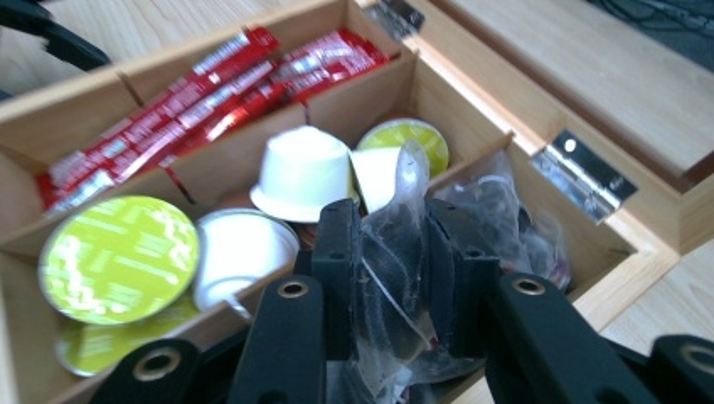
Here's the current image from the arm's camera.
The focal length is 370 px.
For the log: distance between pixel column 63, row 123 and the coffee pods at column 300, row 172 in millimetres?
Roughly 132 millimetres in a straight line.
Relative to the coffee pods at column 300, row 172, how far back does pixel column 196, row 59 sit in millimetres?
Around 40 millimetres deeper.
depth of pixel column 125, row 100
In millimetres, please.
I'd say 196 millimetres.
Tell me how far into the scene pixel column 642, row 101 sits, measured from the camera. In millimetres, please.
Close to 283 millimetres.
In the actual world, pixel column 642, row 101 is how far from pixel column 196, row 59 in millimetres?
They're about 322 millimetres apart.
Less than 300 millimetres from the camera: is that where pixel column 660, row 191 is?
yes
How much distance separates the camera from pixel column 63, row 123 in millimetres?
Around 187 millimetres.
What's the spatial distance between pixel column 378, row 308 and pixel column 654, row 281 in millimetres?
Just about 115 millimetres.
